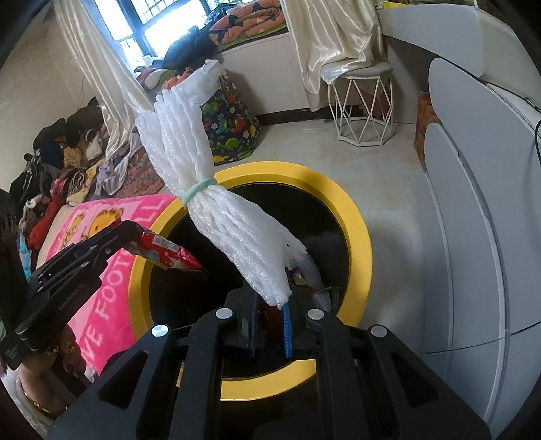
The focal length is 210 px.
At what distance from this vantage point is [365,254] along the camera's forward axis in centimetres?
15.4

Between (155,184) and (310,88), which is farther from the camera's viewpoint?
(155,184)

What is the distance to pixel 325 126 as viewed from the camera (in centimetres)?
120.4

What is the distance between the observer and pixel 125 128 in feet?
4.24

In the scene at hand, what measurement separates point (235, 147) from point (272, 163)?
3.268 feet

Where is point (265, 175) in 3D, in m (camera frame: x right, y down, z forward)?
(-0.004, -0.059, 0.261)

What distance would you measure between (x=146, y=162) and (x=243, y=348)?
1540mm

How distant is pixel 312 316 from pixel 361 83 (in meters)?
1.05

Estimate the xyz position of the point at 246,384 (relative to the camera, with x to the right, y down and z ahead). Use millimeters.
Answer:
(-17, 120, 118)

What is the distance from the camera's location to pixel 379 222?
0.72 m

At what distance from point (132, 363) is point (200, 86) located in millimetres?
1153

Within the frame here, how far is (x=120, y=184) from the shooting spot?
1.15 meters

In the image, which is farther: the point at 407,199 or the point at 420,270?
the point at 407,199

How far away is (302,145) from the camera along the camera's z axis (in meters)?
1.16

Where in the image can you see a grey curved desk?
[473,203]

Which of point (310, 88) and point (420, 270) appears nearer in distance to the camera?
point (420, 270)

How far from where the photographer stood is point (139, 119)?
99mm

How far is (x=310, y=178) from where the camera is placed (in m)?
0.23
